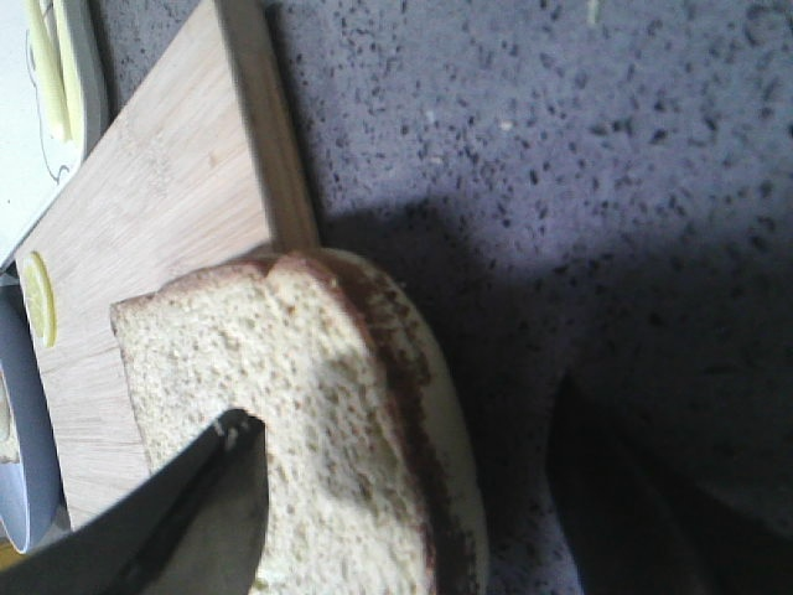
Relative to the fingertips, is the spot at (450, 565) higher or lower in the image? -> lower
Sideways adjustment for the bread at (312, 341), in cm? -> left by 2.0 cm
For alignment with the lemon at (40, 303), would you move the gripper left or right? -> left
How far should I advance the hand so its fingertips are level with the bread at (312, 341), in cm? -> roughly 1.9 cm
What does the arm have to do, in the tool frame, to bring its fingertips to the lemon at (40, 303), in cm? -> left by 20.8 cm; down by 6.4 cm; forward by 22.9 cm
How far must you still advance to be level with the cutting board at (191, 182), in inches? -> roughly 3.9 in
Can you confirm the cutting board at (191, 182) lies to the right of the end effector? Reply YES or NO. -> NO
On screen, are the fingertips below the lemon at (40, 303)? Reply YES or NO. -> YES
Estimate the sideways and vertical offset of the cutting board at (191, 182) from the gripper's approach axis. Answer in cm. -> left by 6.9 cm; up by 3.1 cm
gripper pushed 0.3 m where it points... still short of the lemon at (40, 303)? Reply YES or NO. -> NO
